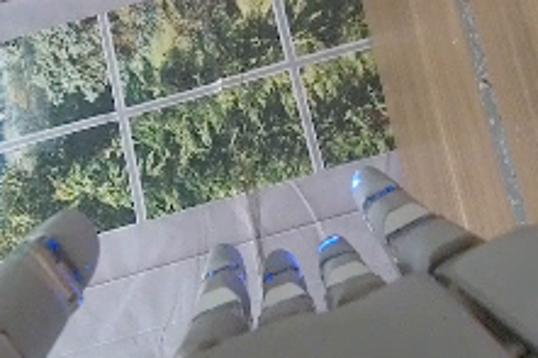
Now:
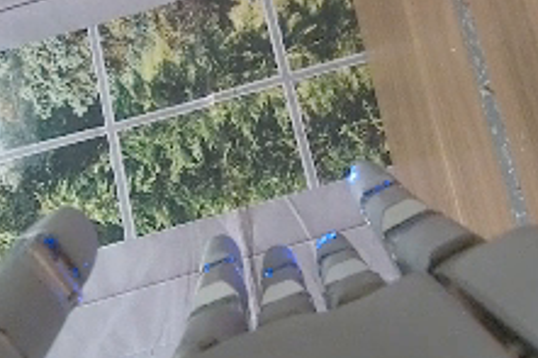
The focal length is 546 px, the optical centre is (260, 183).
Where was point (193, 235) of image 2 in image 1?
[203, 217]
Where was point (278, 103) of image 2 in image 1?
[285, 88]
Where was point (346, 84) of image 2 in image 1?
[351, 69]
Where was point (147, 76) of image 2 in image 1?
[156, 63]
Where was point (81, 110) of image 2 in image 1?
[93, 96]
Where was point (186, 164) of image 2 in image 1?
[195, 149]
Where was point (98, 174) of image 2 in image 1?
[110, 159]
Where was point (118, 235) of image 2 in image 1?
[129, 217]
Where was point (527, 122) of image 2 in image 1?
[521, 115]
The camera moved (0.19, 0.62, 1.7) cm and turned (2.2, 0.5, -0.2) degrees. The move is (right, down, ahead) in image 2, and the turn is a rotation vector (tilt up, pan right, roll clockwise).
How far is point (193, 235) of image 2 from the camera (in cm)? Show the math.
Same point in image 1: (203, 217)
Lens distortion: small
With the camera's turn undone = (203, 217) rotated by (-2.2, -0.5, 0.2) degrees = (198, 238)
Parallax in x = 198 − 193 = 5 px, too small to triangulate
Depth by eye ≈ 56.1 cm
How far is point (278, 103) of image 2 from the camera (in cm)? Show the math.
Same point in image 1: (285, 88)
Lens distortion: small, but non-square pixels can throw off triangulation
Depth by eye ≈ 58.5 cm
